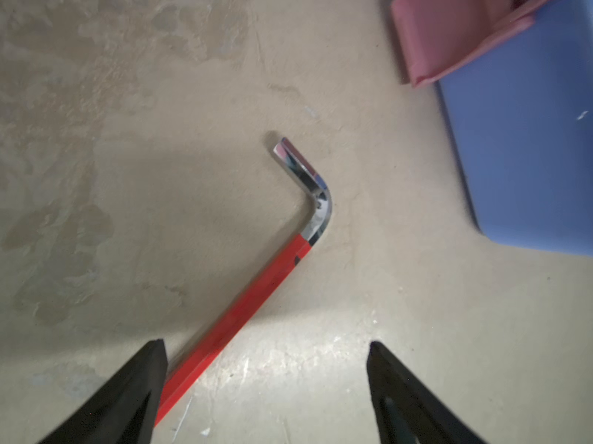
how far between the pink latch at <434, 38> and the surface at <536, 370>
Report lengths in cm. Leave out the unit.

21

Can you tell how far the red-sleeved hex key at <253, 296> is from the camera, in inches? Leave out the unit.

5

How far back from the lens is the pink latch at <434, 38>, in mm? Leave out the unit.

142

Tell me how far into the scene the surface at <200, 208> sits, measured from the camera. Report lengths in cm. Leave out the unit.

13

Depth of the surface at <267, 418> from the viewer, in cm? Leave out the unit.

14

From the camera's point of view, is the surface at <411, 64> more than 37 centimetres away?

no

